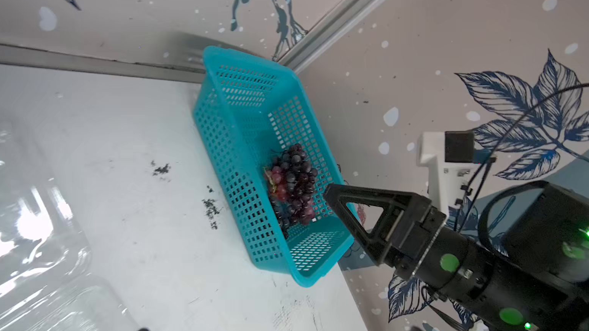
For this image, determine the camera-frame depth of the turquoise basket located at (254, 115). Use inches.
22.2 in

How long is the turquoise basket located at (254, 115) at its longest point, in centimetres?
35.2 cm

